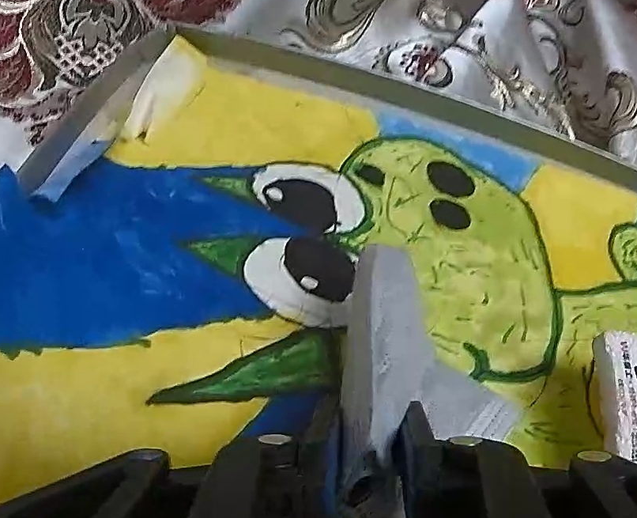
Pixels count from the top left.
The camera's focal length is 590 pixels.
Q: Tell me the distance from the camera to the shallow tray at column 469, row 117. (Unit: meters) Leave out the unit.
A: 0.291
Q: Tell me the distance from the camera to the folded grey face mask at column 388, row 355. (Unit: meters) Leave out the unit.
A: 0.150
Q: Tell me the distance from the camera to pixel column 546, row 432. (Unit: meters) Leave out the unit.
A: 0.197
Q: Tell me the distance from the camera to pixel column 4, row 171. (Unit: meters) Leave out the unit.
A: 0.179
